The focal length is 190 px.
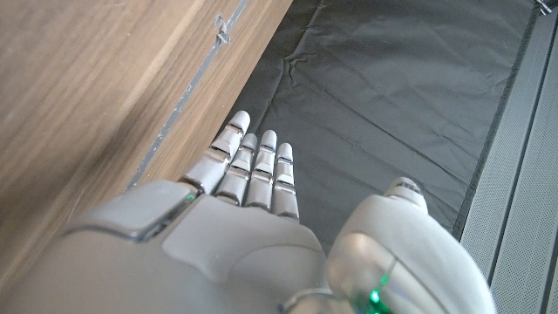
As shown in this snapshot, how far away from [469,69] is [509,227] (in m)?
0.97

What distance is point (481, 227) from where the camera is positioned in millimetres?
1209

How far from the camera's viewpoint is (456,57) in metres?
0.70

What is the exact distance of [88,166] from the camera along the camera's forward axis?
6.07 inches

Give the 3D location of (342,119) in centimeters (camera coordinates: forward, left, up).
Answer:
(59.3, -18.3, 12.7)

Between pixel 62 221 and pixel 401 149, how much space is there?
752 millimetres

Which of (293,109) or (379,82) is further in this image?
(379,82)

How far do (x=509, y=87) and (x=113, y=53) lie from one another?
1179mm

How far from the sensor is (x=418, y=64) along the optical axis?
660mm

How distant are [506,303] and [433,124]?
1.02 metres

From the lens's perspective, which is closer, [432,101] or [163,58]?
[163,58]

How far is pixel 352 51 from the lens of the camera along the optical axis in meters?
0.61

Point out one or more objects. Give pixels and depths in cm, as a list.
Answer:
- black curtain [392,97]: 63.5 cm

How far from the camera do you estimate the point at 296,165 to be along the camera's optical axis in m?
0.56

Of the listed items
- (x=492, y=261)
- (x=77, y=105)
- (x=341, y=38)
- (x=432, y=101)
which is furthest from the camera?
(x=492, y=261)

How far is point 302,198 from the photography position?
56.2 cm

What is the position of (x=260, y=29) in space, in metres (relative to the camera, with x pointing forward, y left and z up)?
(0.402, 0.046, 0.258)

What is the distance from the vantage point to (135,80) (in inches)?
6.11
